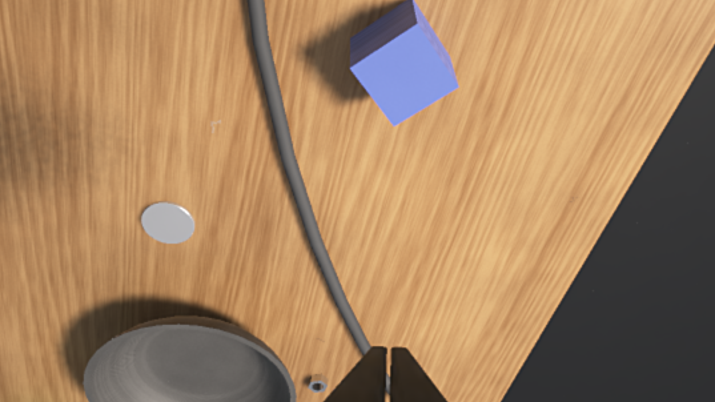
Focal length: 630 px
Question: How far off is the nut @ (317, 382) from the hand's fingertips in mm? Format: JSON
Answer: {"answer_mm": 221}

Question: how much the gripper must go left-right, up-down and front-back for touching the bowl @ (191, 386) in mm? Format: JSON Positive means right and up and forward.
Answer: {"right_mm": -113, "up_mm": -129, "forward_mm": 172}

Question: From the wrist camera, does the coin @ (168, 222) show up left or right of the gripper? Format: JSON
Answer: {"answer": "left"}

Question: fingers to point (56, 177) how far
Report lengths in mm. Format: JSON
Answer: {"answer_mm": 197}

